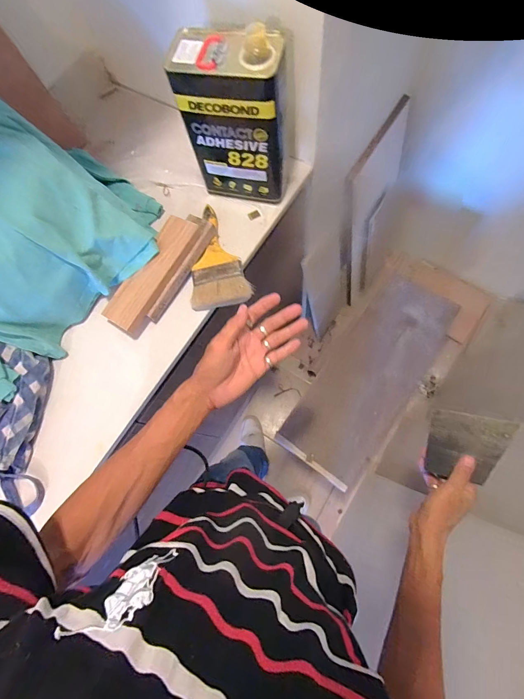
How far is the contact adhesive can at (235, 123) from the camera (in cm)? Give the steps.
Edges: (253, 23), (253, 201)
Physical span ≈ 31.7 cm
Apparent span = 201 - 23 = 178 px
Focal length ≈ 330 px
Distance = focal length · physical span / apparent span = 330 · 31.7 / 178 = 58.8 cm
